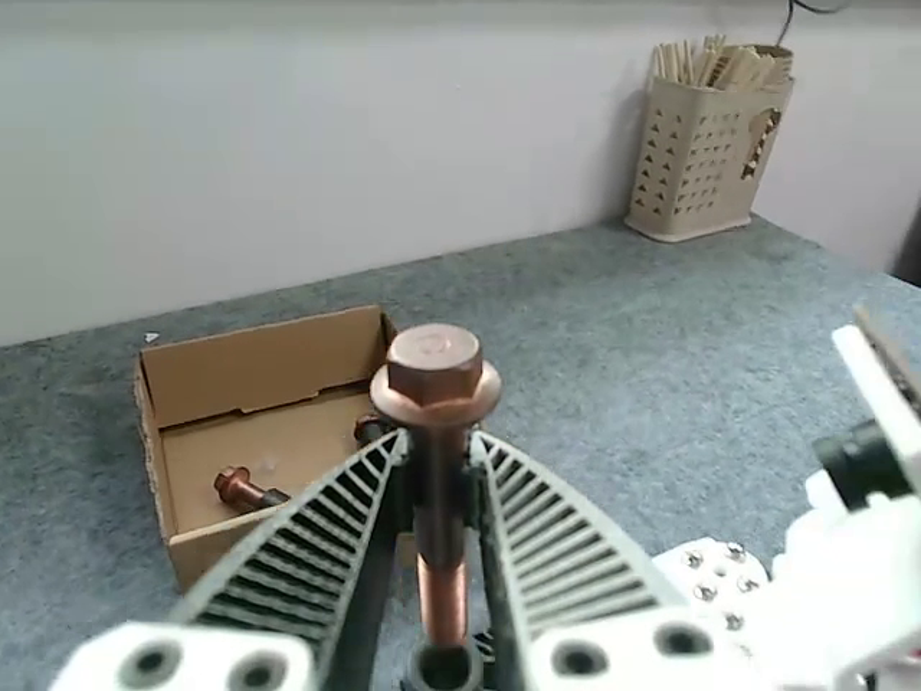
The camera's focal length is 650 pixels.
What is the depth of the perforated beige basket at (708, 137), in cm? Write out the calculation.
True size ≈ 15.4 cm
Opposite edges: (692, 236), (720, 90)
Size in pixels = √((720 − 692)² + (236 − 90)²) = 149 px
Depth = focal length × true size ÷ size in pixels = 650 × 15.4 ÷ 149 = 67.2 cm
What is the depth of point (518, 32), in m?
0.551
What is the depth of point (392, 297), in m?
0.559
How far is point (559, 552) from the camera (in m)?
0.092
